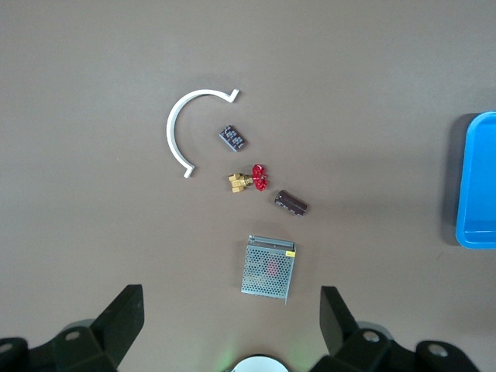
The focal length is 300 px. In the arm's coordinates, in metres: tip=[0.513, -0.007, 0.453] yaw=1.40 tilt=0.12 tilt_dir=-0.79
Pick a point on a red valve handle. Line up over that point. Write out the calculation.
Red valve handle: at (259, 176)
Where the gripper would land: (260, 181)
Gap right in the image ≈ -0.003 m
Gap up in the image ≈ 0.010 m
Image right, in the arm's axes = (cos(yaw), sin(yaw)) = (cos(1.40), sin(1.40)) = (0.170, 0.985)
Image up, in the arm's axes = (-sin(yaw), cos(yaw)) = (-0.985, 0.170)
Move = gap right × image right + gap up × image up = -0.003 × (0.170, 0.985) + 0.010 × (-0.985, 0.170) = (-0.010, -0.001) m
Goal = tip + move = (0.513, -0.007) + (-0.010, -0.001) = (0.503, -0.008) m
Length of the move = √((-0.010)² + (-0.001)²) = 0.010 m
Lined up already (within 0.02 m)? 0.010 < 0.02, so yes
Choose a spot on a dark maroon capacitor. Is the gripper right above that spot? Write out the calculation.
Dark maroon capacitor: at (284, 199)
Where the gripper would land: (260, 181)
Gap right in the image ≈ 0.047 m
Gap up in the image ≈ -0.041 m
Image right, in the arm's axes = (cos(yaw), sin(yaw)) = (cos(1.40), sin(1.40)) = (0.170, 0.985)
Image up, in the arm's axes = (-sin(yaw), cos(yaw)) = (-0.985, 0.170)
Move = gap right × image right + gap up × image up = 0.047 × (0.170, 0.985) + (-0.041) × (-0.985, 0.170) = (0.048, 0.039) m
Goal = tip + move = (0.513, -0.007) + (0.048, 0.039) = (0.561, 0.032) m
Length of the move = √(0.048² + 0.039²) = 0.062 m
Lined up (within 0.02 m)? 0.062 ≥ 0.02, so no
